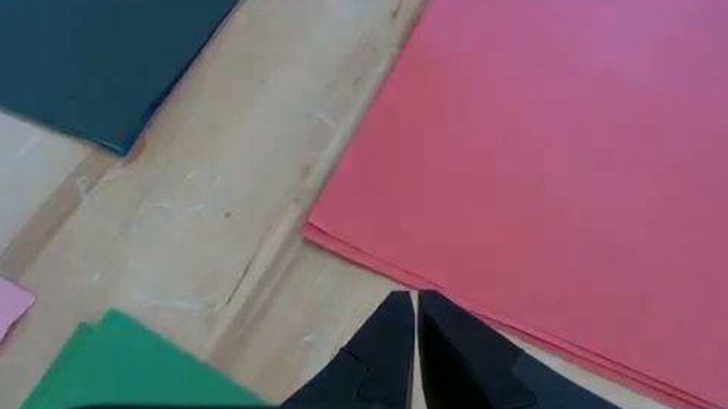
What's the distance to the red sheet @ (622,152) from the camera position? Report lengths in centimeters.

23.3 cm

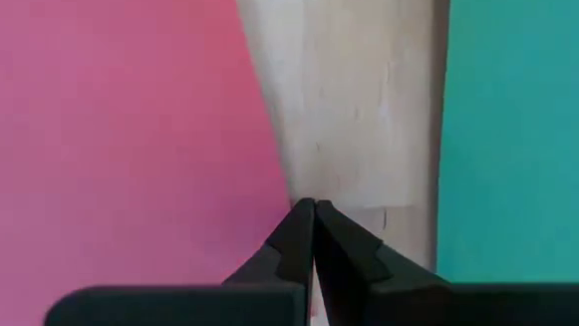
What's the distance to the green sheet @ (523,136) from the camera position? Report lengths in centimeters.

11.0 cm

